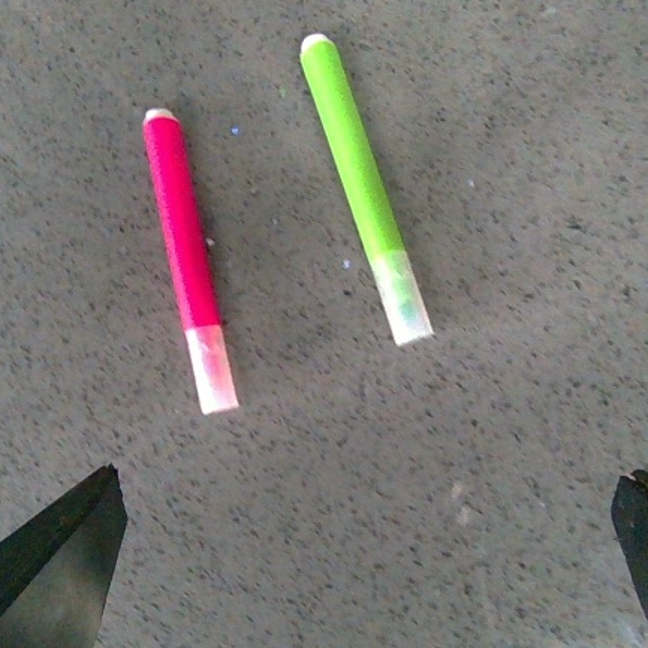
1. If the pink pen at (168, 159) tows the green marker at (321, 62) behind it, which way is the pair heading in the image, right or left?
left
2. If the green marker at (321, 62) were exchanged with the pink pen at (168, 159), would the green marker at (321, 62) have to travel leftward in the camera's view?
yes
